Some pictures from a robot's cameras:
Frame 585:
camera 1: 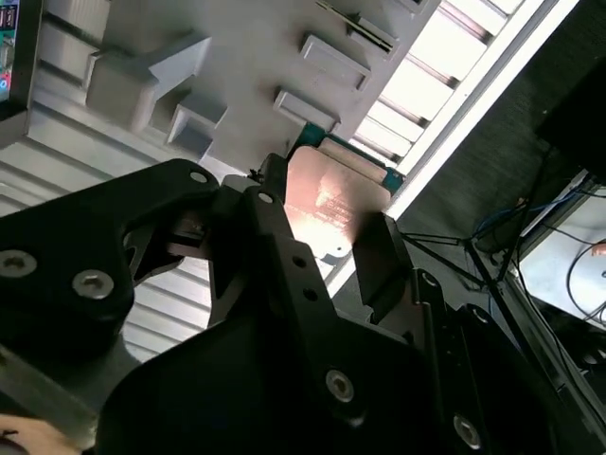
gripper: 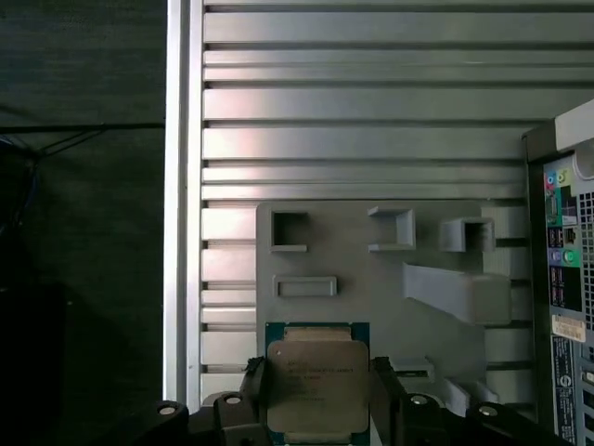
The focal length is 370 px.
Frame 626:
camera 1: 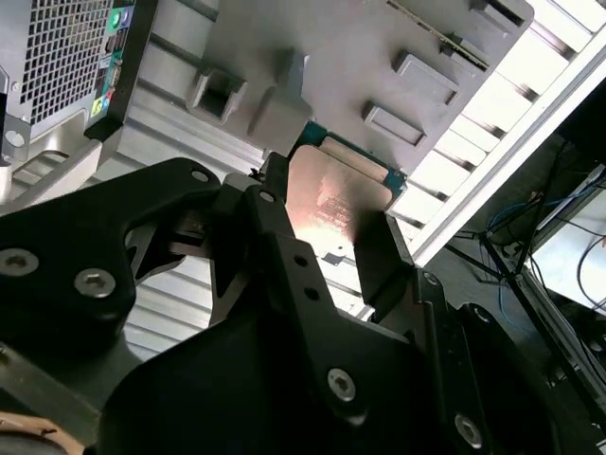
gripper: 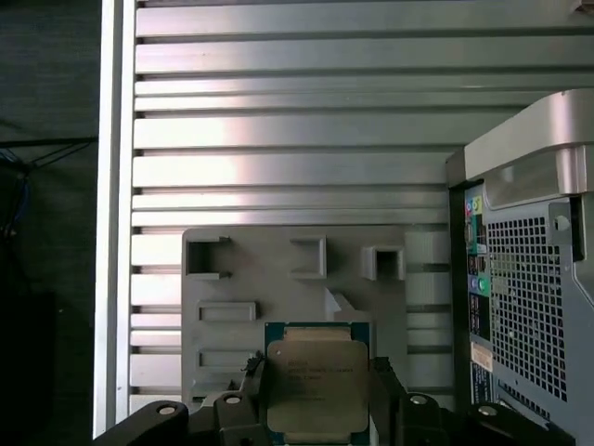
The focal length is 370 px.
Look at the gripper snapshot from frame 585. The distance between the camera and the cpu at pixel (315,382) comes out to 152 mm.
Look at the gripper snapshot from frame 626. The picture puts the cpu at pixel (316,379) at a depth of 152 mm.
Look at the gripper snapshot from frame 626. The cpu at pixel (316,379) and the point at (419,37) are 360 mm apart.
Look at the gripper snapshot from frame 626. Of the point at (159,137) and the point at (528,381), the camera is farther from the point at (159,137).
